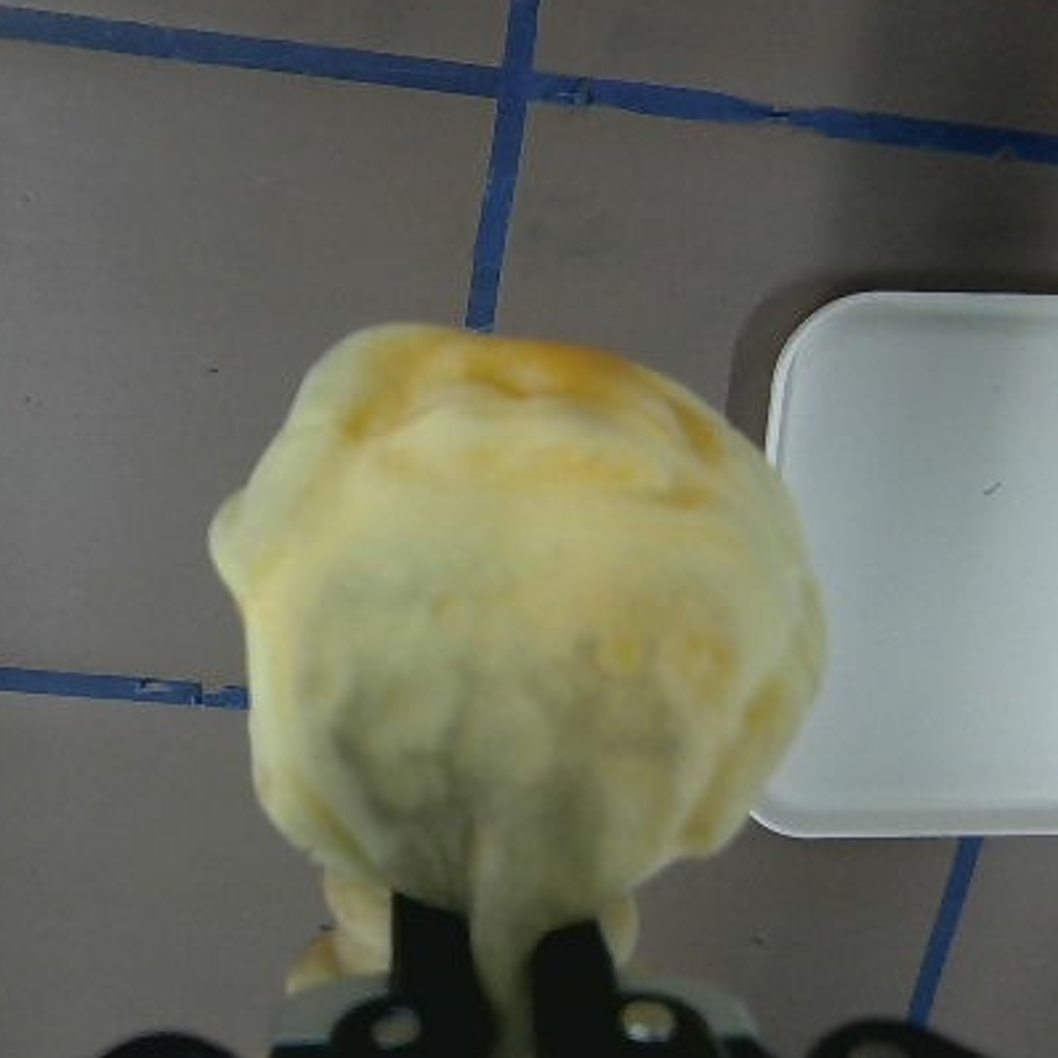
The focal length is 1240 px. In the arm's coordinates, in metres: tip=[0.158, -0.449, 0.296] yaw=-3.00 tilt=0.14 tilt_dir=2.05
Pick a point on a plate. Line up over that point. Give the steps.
Plate: pixel (1011, 466)
Where the gripper would land: (484, 923)
Gap right in the picture ≈ 0.233 m
Gap up in the picture ≈ -0.017 m, ignoring height (the point only appears above the landing spot because of the viewpoint)
Picture right, in the arm's axes = (cos(yaw), sin(yaw)) = (cos(-3.00), sin(-3.00)) = (-0.990, -0.141)
Picture up, in the arm's axes = (-sin(yaw), cos(yaw)) = (0.141, -0.990)
Move = gap right × picture right + gap up × picture up = 0.233 × (-0.990, -0.141) + (-0.017) × (0.141, -0.990) = (-0.233, -0.016) m
Target = tip + move = (0.158, -0.449) + (-0.233, -0.016) = (-0.075, -0.465) m
Distance to move = √((-0.233)² + (-0.016)²) = 0.234 m
Lined up to begin with (within 0.02 m)? 0.234 ≥ 0.02, so no
